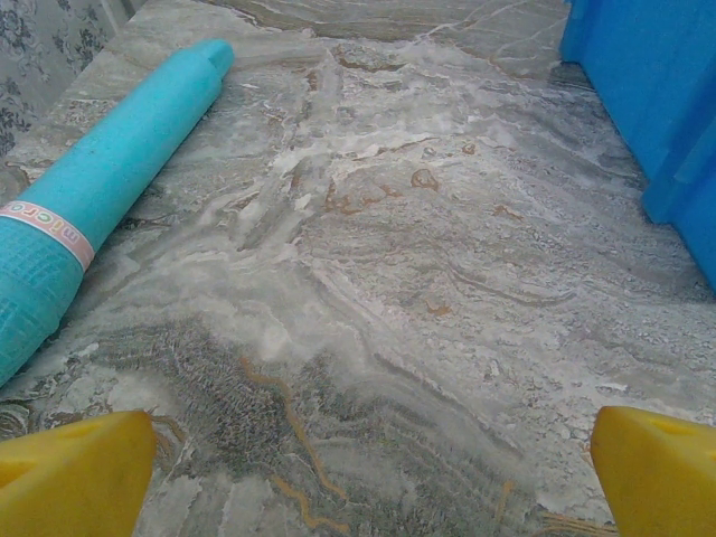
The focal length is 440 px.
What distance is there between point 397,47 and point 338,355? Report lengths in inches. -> Straight-line distance, point 397,47 to point 338,355: 9.0 inches.
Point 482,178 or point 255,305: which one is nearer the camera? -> Looking at point 482,178 and point 255,305, what sits nearer the lens is point 255,305.
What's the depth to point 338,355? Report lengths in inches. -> Seen from the camera, point 338,355 lies at a depth of 6.5 inches.
